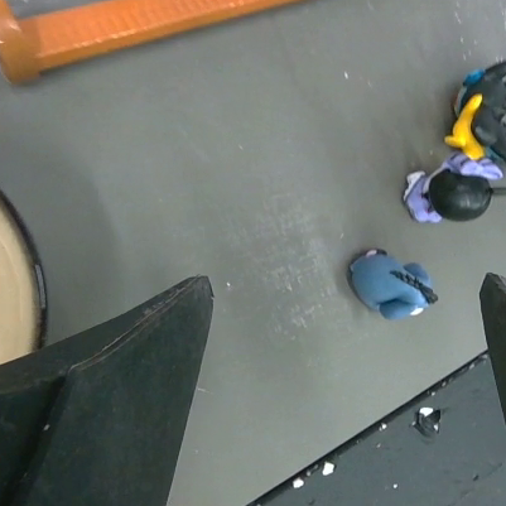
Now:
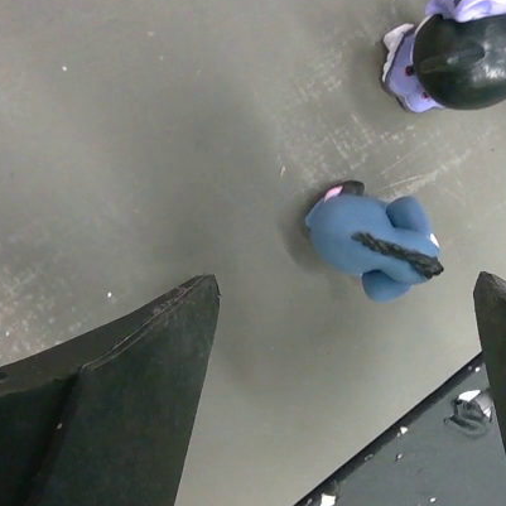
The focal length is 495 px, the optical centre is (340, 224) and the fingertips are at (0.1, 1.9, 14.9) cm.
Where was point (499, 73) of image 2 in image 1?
[474, 204]
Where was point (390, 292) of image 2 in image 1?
[403, 311]
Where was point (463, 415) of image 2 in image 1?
[422, 425]
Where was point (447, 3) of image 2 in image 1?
[455, 163]
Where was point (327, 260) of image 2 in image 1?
[360, 292]
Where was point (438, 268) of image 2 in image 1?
[435, 298]
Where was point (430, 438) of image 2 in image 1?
[400, 437]
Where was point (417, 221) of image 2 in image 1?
[422, 274]
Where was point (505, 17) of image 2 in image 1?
[479, 177]
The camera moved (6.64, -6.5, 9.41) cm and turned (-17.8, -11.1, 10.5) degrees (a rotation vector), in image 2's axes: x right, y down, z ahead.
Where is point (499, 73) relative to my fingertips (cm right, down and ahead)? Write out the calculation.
Match in image 1: (474, 204)
Lens distortion: small
Without the rotation = (474, 204) rotated by (17.8, 11.1, -10.5) degrees = (577, -4)
Disparity in x = 577 - 499 = 78 px
Pixels from centre = 577 - 340 = 237 px
Depth = (focal length · move right - pixels from centre · move ahead) / disparity = (495 · 6.64 - 237 · 9.41) / 78 = (3286.8 - 2230.17) / 78 = 1056.63 / 78 = 13.5 cm
Right of the camera = (x - centre x) · depth / focal length = (499 - 340) · 13.5 / 495 = 4.3 cm
Down from the camera = (y - centre y) · depth / focal length = (73 - 224) · 13.5 / 495 = -4.1 cm
Offset = (right, down, depth) - fingertips = (4.3, -4.1, 13.5) - (0.1, 1.9, 14.9) = (4.2, -6.0, -1.4) cm
Between the fingers? no
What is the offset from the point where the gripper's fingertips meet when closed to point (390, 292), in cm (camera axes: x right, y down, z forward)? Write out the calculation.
Match in image 1: (403, 311)
Lens distortion: small
Without the rotation = (403, 311) rotated by (17.8, 11.1, -10.5) degrees = (505, 134)
Disparity in y = 134 - 292 = -158 px
Pixels from centre = 134 - 224 = -90 px
Depth = (focal length · move down - pixels from centre · move ahead) / disparity = (495 · (-6.5) - (-90) · 9.41) / (-158) = (-3217.5 - (-846.9)) / (-158) = -2370.6 / (-158) = 15.0 cm
Right of the camera = (x - centre x) · depth / focal length = (390 - 340) · 15.0 / 495 = 1.5 cm
Down from the camera = (y - centre y) · depth / focal length = (292 - 224) · 15.0 / 495 = 2.1 cm
Offset = (right, down, depth) - fingertips = (1.5, 2.1, 15.0) - (0.1, 1.9, 14.9) = (1.4, 0.2, 0.1) cm
Between the fingers? yes
